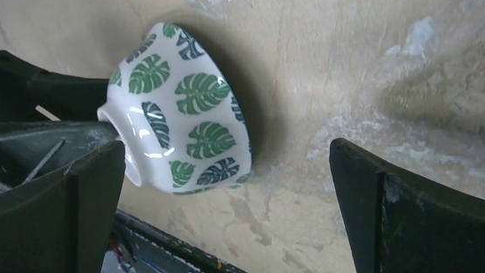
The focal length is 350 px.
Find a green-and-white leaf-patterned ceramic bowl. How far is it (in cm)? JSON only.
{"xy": [173, 109], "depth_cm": 18.2}
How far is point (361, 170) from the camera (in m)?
0.115
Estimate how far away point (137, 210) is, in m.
0.485
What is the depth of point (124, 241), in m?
0.590
